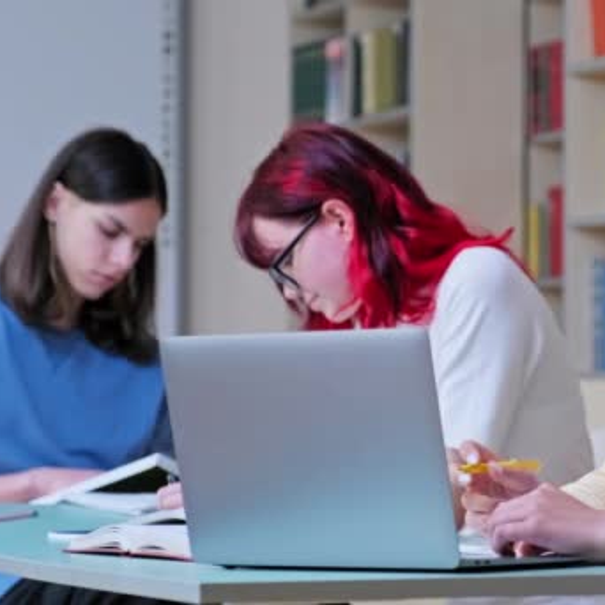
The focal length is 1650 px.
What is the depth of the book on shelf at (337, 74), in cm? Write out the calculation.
Edge pixels: (338, 36), (337, 123)
Real span: about 26.3 cm
Apparent span = sqrt((338 - 337)^2 + (123 - 36)^2) = 87 px
Depth = focal length * real span / apparent span = 1650 * 26.3 / 87 = 498.8 cm
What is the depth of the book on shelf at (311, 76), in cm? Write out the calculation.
Edge pixels: (309, 42), (308, 121)
Real span: about 24.6 cm
Apparent span = sqrt((309 - 308)^2 + (121 - 42)^2) = 79 px
Depth = focal length * real span / apparent span = 1650 * 24.6 / 79 = 513.8 cm
